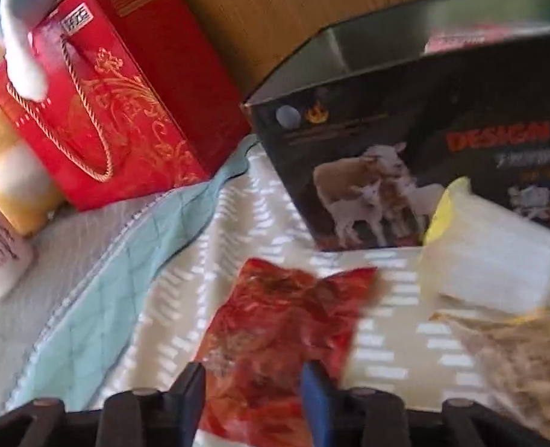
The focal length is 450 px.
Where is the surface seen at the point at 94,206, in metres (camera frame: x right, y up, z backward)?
(-0.195, 0.021, -0.460)

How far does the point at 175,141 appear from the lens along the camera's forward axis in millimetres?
359

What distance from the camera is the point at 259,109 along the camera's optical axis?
0.185m

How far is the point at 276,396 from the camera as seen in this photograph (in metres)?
0.162

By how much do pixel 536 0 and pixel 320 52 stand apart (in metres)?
0.133

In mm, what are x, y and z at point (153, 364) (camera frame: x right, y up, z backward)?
(-60, -70, -209)

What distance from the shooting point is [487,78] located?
0.439ft

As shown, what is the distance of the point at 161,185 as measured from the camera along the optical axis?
40.3 cm

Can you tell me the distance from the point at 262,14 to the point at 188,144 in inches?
5.31

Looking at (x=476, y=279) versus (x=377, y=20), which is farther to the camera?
(x=377, y=20)

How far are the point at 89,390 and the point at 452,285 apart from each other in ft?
0.643

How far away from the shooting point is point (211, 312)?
21.9 cm

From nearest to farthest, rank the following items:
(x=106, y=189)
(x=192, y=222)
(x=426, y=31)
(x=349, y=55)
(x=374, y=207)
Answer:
(x=374, y=207) < (x=426, y=31) < (x=349, y=55) < (x=192, y=222) < (x=106, y=189)

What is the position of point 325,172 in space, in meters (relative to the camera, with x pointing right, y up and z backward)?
(0.021, 0.022, -0.191)

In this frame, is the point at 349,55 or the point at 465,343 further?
the point at 349,55

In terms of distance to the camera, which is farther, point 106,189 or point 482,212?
point 106,189

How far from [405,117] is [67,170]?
1.254 feet

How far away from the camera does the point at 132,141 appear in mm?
377

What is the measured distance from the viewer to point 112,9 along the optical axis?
11.86 inches

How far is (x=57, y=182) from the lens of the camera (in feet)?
1.499

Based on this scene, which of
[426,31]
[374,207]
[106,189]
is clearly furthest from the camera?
[106,189]

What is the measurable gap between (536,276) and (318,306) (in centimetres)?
9.0

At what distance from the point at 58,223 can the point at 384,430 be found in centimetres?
48.4
